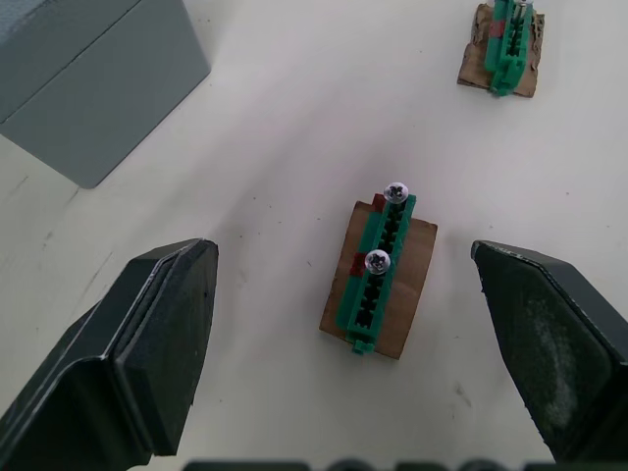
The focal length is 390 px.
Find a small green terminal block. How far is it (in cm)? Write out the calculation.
Location: (382, 272)
Edges: (352, 343), (394, 203)
Size in pixels = √((394 − 352)² + (343 − 203)²) = 146 px
Real size ≈ 4.2 cm
Distance = focal length × real size ÷ size in pixels = 390 × 4.2 ÷ 146 = 11.2 cm
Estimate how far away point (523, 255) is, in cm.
8.3
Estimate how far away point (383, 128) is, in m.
0.14
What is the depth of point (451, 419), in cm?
10.5
